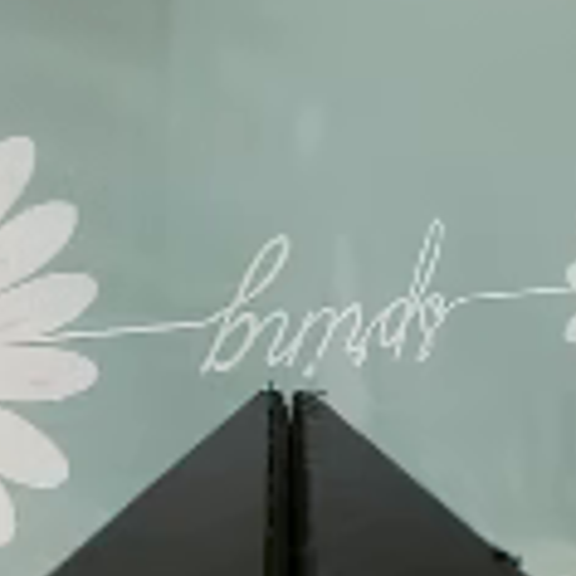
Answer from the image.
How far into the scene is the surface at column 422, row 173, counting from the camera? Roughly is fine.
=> 37 cm
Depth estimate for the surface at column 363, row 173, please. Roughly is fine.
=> 35 cm
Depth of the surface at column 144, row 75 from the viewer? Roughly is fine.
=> 30 cm
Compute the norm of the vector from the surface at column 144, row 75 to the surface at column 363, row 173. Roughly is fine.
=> 8 cm
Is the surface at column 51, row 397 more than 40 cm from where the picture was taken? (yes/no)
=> no
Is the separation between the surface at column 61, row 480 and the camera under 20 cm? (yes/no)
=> no
